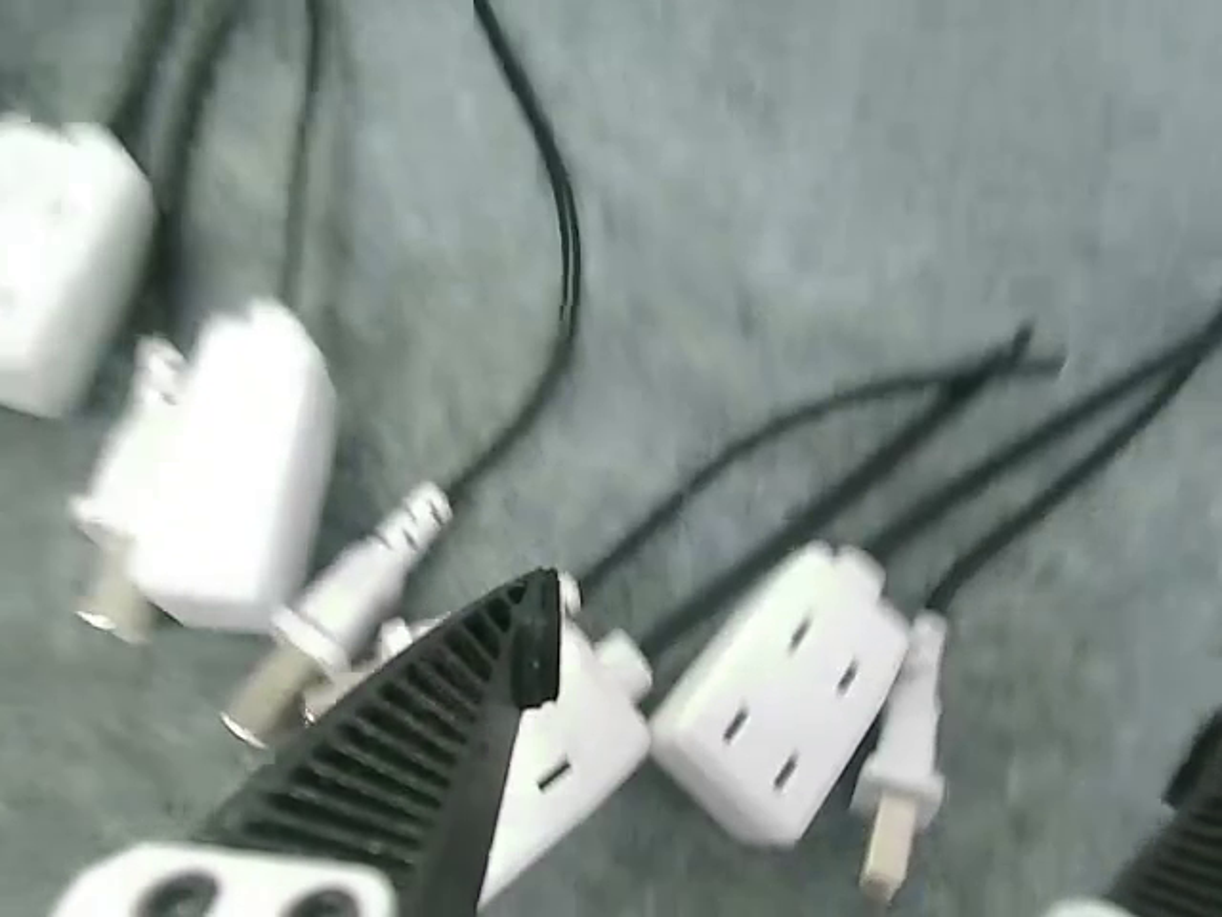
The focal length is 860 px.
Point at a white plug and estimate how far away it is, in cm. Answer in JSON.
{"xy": [760, 725], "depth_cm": 15.2}
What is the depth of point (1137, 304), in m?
0.219
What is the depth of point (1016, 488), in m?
0.199
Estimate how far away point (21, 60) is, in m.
0.184
